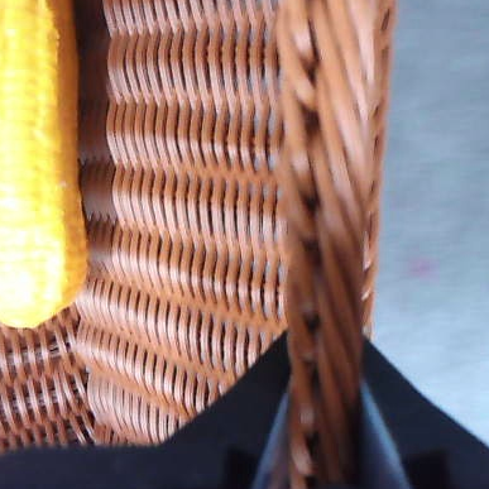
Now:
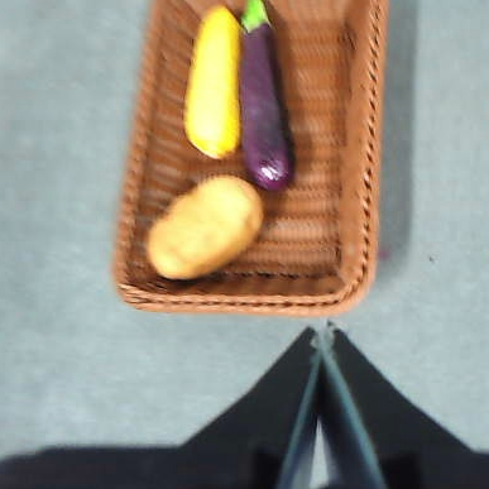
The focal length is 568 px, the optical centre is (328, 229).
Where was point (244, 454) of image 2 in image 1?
on the gripper
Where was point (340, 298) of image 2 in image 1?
hidden
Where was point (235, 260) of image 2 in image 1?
hidden
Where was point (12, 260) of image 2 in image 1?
out of view
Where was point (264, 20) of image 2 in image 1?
out of view
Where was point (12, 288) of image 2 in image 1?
out of view
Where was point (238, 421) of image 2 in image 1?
on the gripper
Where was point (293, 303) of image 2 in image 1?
hidden
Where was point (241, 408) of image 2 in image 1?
on the gripper
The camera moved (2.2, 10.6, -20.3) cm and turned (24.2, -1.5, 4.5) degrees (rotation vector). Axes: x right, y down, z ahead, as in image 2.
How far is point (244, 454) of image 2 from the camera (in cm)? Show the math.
Match in image 1: it moves with the camera, so can't triangulate
Estimated depth ~ 5.7 cm
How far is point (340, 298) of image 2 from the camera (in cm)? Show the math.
Match in image 1: hidden, so can't triangulate
Estimated depth ~ 37.9 cm
